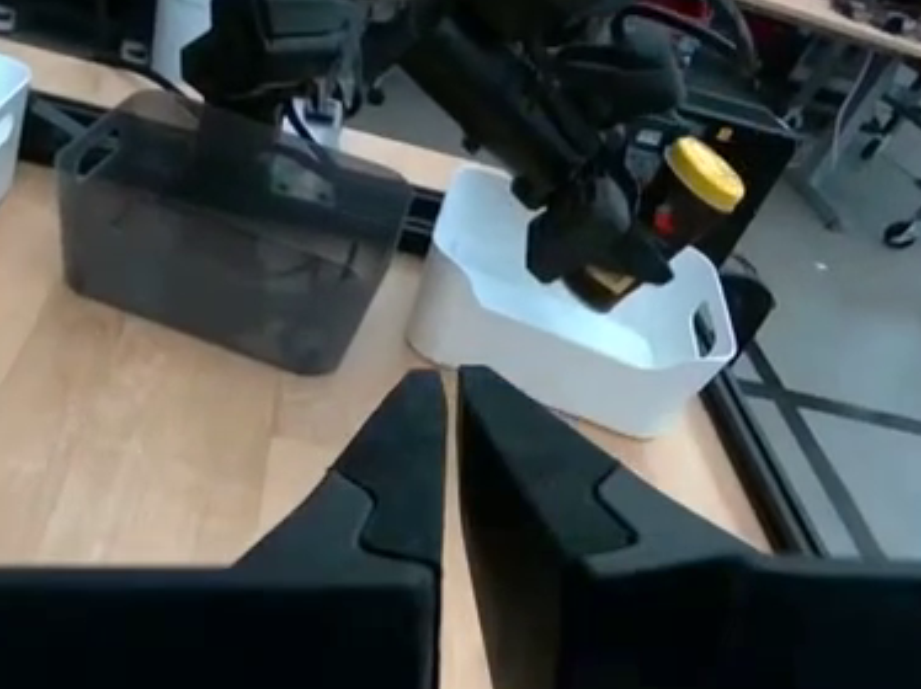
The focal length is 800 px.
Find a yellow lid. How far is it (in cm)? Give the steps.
Position in the image: (698, 166)
Edge pixels: (674, 142), (737, 205)
Size in the image = sqrt((737 - 674)^2 + (205 - 142)^2) = 89 px
Real size: about 5.2 cm
Distance = focal length * real size / size in the image = 800 * 5.2 / 89 = 46.7 cm
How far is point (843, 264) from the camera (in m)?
3.095
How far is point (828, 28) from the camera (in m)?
2.935
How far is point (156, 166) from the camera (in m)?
0.535
